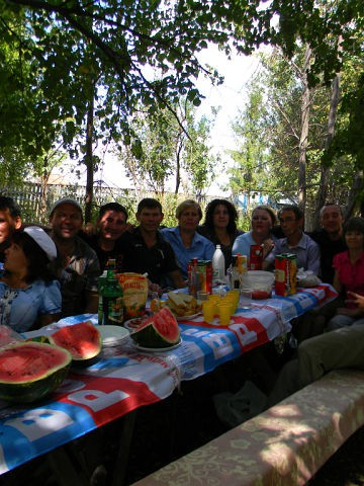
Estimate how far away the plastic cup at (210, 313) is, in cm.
263.3
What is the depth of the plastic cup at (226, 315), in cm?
254.5
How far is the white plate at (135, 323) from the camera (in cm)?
234.6
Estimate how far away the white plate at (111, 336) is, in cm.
209.2
